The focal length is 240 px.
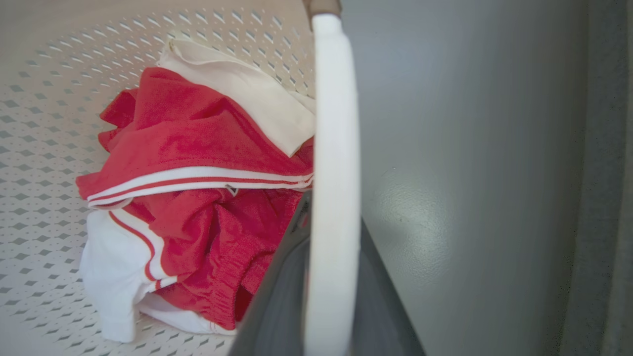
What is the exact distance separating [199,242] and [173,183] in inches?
1.65

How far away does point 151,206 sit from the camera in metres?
0.163

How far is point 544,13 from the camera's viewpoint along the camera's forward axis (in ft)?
0.605

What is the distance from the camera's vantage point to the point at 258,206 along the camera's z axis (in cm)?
18.8

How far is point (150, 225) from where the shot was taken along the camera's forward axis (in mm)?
161

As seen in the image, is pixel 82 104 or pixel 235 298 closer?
pixel 235 298

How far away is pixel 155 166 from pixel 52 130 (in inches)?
5.90

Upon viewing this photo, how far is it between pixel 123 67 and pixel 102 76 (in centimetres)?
2.5

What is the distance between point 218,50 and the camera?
0.173 meters

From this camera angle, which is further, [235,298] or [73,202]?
[73,202]

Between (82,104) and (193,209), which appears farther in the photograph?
(82,104)

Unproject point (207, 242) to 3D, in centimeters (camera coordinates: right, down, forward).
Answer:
(-7.7, 4.6, 17.1)

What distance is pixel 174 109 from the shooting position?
16.7 cm

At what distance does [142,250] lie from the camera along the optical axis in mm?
172

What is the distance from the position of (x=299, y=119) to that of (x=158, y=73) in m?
0.105

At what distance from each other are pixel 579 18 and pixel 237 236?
28.9 centimetres

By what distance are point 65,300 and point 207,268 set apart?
135mm

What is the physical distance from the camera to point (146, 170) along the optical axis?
153mm

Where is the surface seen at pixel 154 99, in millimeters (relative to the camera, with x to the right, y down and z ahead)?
(-112, -53, 164)

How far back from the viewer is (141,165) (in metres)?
0.154

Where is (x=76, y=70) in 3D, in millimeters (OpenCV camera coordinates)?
(-202, -89, 193)
